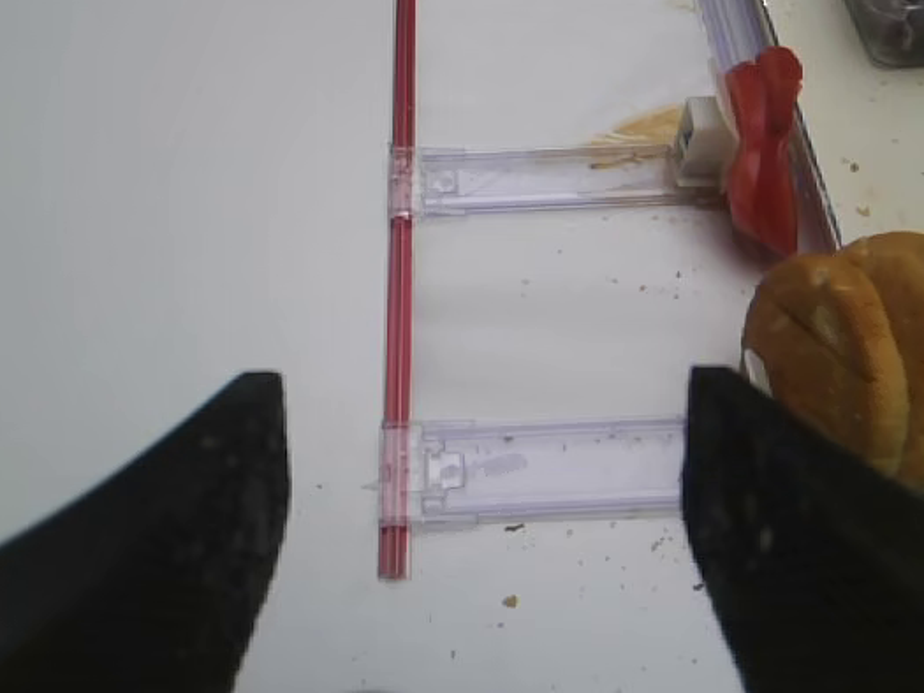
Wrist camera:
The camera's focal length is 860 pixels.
**Question:** Can you tell how far the plain bun halves located at (884,361) is from the camera? Answer in meters. Round it. Leave out the unit.
**Answer:** 0.26

**Question:** How far left or right should I steer the arm to line up with the plain bun halves located at (884,361)? Answer in meters. Round it.
**Answer:** right by 0.12

